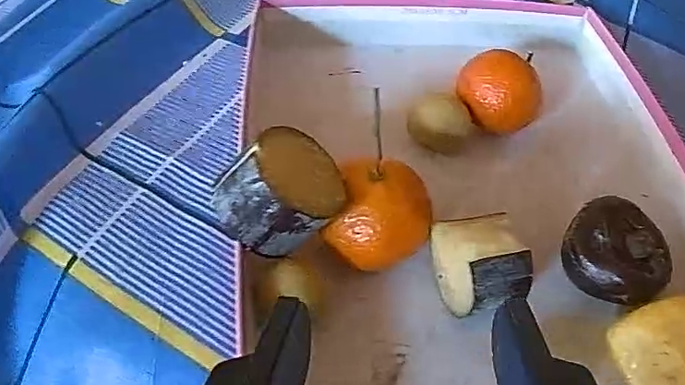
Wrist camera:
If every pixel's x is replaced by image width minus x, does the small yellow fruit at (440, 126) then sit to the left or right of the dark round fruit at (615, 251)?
right
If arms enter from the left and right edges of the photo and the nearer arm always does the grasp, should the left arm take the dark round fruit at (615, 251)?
no
